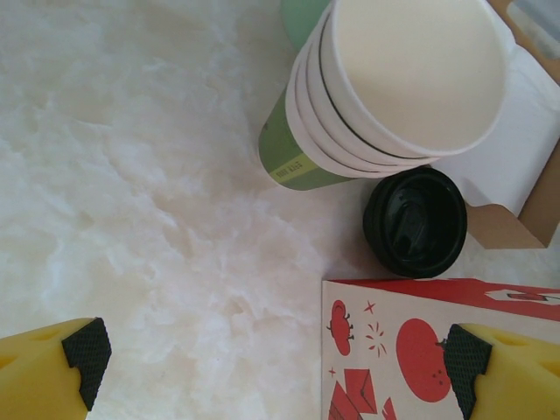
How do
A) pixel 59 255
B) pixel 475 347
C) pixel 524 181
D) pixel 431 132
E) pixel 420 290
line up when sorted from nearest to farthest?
1. pixel 475 347
2. pixel 431 132
3. pixel 420 290
4. pixel 59 255
5. pixel 524 181

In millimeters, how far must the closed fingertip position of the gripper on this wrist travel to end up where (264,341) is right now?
177

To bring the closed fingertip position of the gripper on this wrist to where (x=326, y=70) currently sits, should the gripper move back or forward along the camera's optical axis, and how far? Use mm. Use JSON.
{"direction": "forward", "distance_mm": 39}

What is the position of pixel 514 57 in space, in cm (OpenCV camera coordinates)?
(25.6, -16.5, 36.1)

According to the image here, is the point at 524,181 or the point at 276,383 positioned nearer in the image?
the point at 276,383

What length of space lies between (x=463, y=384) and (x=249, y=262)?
0.619ft

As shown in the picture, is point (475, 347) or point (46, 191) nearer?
point (475, 347)

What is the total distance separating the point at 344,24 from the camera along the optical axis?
13.6cm

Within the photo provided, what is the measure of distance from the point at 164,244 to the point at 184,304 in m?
0.045

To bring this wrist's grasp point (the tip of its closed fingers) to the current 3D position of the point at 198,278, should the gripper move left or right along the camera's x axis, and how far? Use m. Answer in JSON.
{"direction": "left", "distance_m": 0.056}

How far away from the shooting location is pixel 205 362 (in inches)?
9.61

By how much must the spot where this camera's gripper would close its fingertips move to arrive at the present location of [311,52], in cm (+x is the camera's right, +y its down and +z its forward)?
(1.5, -10.2, 5.1)

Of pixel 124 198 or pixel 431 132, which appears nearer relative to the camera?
pixel 431 132

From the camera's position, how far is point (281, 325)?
0.265 meters

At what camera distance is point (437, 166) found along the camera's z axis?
12.05 inches

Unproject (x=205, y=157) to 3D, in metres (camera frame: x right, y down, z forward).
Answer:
(-0.053, -0.043, 0.263)

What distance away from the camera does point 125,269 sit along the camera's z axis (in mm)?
236

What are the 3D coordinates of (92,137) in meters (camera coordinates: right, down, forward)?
(-0.127, -0.053, 0.239)

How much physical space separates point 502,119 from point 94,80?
372 mm

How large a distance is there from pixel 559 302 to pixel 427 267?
0.120m

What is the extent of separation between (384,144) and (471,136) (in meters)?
0.040

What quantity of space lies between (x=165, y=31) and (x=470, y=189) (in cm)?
29.5

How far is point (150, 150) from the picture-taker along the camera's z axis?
0.251 m

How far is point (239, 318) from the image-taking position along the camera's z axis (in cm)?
25.6

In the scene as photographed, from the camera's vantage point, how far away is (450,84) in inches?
6.60

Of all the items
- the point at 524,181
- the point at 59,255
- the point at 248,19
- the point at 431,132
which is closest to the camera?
the point at 431,132

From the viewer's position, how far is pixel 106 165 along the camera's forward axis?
0.240 meters
